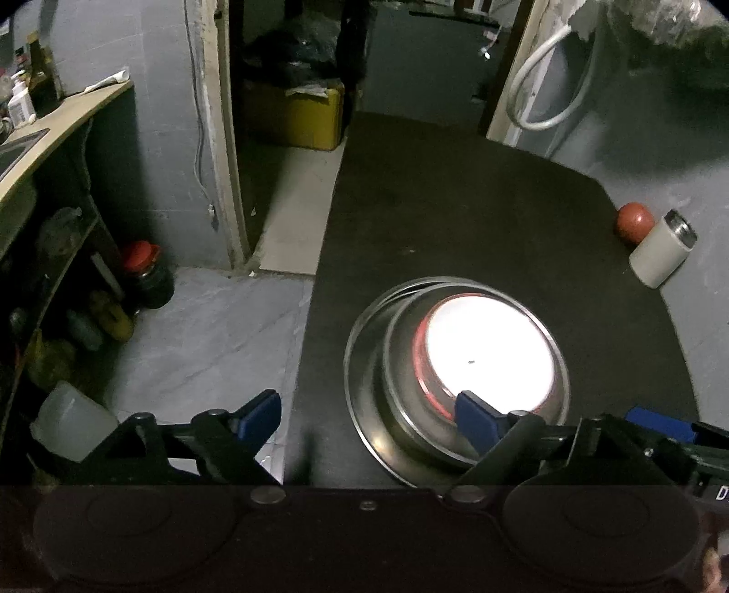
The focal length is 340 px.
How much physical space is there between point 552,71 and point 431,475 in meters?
0.807

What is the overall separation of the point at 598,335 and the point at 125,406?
1.180 meters

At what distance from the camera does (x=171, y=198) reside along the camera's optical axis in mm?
886

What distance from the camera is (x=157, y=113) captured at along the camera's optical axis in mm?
641

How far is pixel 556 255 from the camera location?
35.5 centimetres

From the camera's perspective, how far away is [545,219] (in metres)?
0.391

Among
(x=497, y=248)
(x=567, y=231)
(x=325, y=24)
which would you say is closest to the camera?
(x=497, y=248)

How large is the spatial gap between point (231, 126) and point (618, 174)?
2.992ft

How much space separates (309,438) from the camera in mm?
213

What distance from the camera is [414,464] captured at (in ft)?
0.604

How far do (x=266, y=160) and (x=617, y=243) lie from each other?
5.209 feet

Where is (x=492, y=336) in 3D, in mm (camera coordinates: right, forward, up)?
(73, 193, -15)

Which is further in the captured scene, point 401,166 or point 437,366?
point 401,166

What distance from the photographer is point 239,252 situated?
111.6 cm

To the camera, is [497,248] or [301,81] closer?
[497,248]

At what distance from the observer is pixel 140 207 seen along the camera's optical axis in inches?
35.21

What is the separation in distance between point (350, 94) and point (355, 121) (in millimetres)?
1271

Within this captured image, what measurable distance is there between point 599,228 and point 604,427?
458 mm

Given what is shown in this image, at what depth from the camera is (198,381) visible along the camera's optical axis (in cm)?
93.6

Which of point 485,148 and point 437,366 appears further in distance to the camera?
point 485,148

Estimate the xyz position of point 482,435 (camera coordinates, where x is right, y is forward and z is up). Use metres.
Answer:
(0.044, 0.121, -0.048)

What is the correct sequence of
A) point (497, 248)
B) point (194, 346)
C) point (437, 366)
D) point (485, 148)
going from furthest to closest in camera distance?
point (194, 346) > point (485, 148) > point (497, 248) > point (437, 366)

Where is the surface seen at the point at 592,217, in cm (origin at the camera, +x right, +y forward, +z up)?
(34.1, 42.5, 14.4)
